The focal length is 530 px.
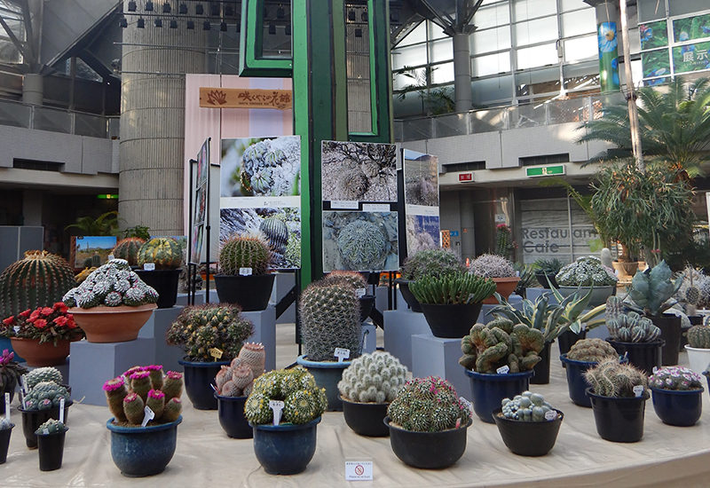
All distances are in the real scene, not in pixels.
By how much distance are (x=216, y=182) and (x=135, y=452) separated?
3.54 m

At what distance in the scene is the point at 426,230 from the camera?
586 cm

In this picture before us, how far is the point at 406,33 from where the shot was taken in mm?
20156

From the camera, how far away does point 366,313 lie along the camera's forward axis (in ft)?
13.8

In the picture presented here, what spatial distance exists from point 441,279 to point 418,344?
19.8 inches

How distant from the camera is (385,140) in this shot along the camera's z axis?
584cm

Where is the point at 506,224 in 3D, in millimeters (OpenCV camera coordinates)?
(5055, -667, 17656)

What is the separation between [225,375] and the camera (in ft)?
9.46

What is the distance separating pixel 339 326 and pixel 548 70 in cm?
1742

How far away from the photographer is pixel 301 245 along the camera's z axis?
5152 millimetres

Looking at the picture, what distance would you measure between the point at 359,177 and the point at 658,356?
2880 mm

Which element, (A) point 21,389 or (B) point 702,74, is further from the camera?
(B) point 702,74

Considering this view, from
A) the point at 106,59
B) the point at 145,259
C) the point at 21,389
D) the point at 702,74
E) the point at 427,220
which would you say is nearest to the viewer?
the point at 21,389

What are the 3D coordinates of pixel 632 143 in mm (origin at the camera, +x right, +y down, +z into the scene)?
(6170, -2241, 11758)

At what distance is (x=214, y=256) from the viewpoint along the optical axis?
5371mm

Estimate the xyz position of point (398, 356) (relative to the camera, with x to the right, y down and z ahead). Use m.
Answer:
(0.36, 0.95, 4.45)

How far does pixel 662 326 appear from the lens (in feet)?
14.2

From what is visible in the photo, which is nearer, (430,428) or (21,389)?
(430,428)

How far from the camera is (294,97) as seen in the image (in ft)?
17.5

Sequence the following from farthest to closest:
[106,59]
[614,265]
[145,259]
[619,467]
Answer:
[106,59] > [614,265] > [145,259] > [619,467]

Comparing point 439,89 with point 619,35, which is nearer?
point 619,35

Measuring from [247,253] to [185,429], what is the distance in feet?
5.72

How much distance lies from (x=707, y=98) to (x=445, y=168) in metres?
6.84
